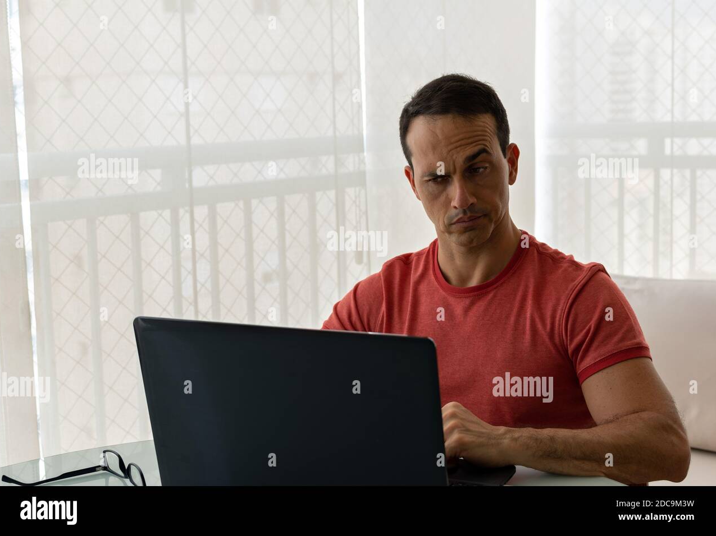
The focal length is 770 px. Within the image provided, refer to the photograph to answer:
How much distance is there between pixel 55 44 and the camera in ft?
7.39

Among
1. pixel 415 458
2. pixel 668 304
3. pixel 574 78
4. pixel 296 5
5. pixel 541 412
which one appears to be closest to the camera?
pixel 415 458

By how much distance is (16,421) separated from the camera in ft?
7.39

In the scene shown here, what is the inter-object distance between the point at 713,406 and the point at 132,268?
1.71 metres

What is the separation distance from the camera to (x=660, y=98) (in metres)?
3.12

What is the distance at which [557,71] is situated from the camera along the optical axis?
3282 mm

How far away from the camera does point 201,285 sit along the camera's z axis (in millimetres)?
2626

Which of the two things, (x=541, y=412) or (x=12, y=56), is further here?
(x=12, y=56)

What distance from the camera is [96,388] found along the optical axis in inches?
95.5

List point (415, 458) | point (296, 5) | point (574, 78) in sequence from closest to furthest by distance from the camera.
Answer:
point (415, 458), point (296, 5), point (574, 78)

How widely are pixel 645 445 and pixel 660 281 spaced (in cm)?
96

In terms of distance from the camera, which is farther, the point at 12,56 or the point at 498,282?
the point at 12,56

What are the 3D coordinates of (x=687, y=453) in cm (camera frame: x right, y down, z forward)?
(50, 28, 117)

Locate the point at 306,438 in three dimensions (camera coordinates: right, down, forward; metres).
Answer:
(-0.06, 0.19, 0.84)

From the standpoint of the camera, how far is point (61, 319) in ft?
7.67

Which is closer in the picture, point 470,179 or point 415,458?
point 415,458

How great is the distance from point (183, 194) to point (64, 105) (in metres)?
0.47

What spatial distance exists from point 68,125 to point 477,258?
4.71 ft

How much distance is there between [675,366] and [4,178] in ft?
6.11

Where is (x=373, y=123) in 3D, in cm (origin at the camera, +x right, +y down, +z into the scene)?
(6, -57, 303)

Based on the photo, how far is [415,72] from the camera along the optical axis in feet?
10.0

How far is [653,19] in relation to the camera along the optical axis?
309cm

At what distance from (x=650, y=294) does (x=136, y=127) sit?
1.59 meters
